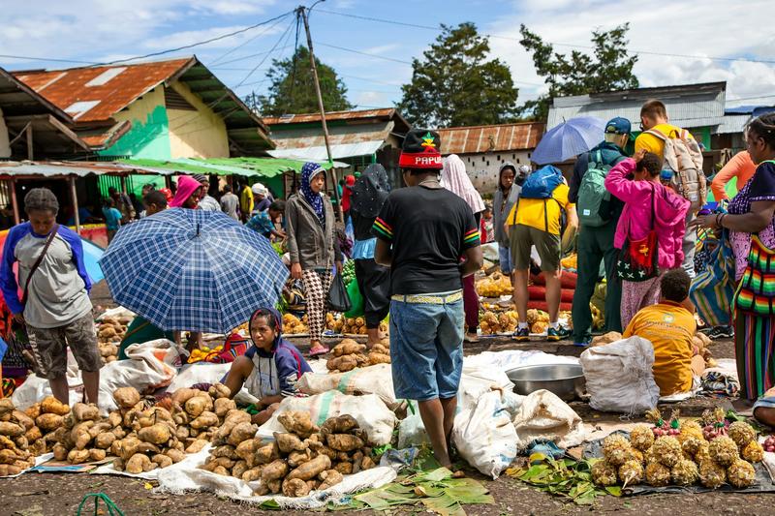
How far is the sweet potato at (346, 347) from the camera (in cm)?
603.5
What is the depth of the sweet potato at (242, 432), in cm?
439.1
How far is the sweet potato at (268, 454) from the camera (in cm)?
412.1
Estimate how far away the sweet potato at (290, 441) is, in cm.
407.4
